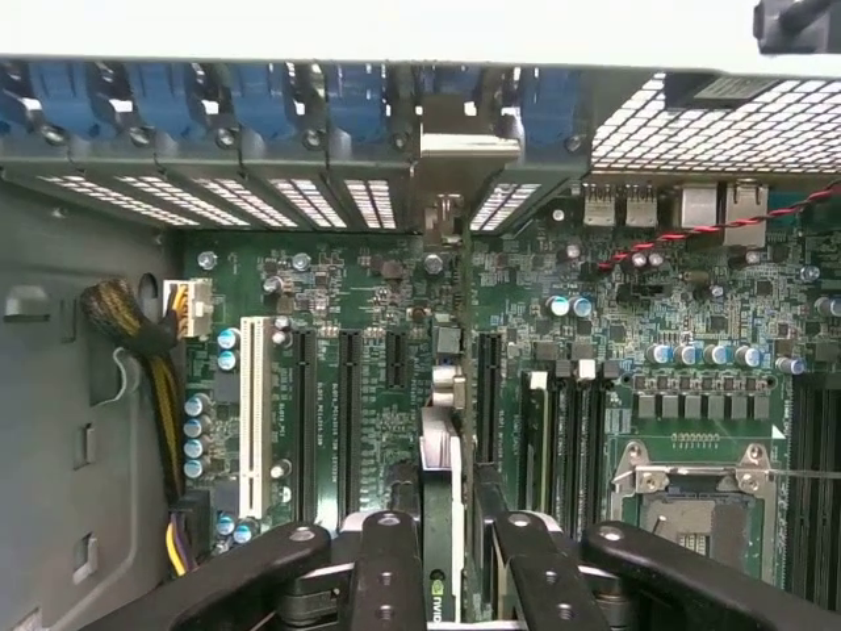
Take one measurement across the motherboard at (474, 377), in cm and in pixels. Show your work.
True size ≈ 27.5 cm
Opposite edges: (187, 360), (794, 396)
Size in the image = √((794 − 187)² + (396 − 360)²) = 608 px
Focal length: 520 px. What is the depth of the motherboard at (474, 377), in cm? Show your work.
Depth = focal length × true size ÷ size in the image = 520 × 27.5 ÷ 608 = 23.5 cm
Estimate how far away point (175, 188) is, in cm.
14.7
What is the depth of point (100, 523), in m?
0.18
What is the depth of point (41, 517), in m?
0.15
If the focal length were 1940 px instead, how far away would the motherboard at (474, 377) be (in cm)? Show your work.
Depth = focal length × true size ÷ size in the image = 1940 × 27.5 ÷ 608 = 87.7 cm
